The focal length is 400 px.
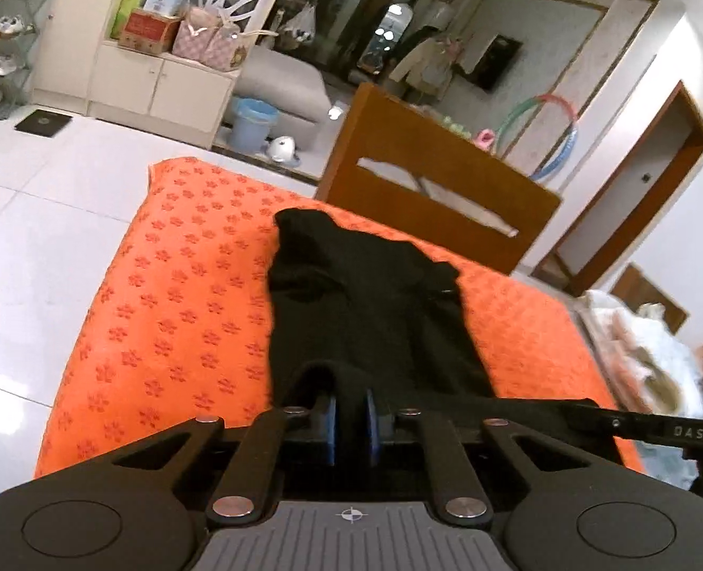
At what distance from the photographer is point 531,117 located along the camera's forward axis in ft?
9.589

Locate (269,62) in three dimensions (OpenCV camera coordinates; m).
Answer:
(-0.584, -1.594, 2.471)

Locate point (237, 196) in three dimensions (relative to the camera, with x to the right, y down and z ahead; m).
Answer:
(-0.112, -0.088, 0.373)

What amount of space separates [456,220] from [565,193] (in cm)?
236.9

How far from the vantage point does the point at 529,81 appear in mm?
3035

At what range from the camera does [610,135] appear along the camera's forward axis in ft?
7.266

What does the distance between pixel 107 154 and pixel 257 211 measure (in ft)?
5.708

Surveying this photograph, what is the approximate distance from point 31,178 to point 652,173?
181.42 inches

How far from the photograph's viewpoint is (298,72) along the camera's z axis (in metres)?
2.582

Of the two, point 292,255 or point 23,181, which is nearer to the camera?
point 292,255

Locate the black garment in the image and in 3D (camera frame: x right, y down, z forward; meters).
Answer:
(357, 300), at (0.004, 0.011, 0.300)

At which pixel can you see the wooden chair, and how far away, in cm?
(436, 194), 66.2 cm

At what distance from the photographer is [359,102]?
516 millimetres

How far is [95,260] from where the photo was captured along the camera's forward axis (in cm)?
115.5

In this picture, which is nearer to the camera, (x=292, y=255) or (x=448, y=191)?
(x=292, y=255)

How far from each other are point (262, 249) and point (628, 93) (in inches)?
116.02

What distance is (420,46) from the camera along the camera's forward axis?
4064 mm

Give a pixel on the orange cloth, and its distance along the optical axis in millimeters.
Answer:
[172, 311], 234 millimeters

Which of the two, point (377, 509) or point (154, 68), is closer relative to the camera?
point (377, 509)

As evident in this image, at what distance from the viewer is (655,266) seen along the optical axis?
3.410ft
